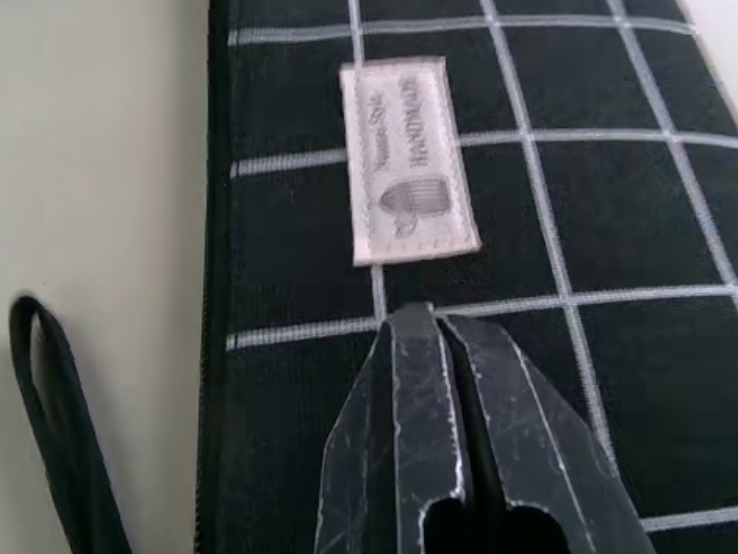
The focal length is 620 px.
**Question:** Who's farther from the camera here, the point at 429,32 or the point at 139,462?
**Answer:** point at 429,32

**Question:** What's the depth to the point at 236,61 (inches)? Number only.
**Answer:** 5.1

**Question:** Say whether the point at 224,111 is located less than 6 inches from the camera that shot this. True or false?
**Answer:** True

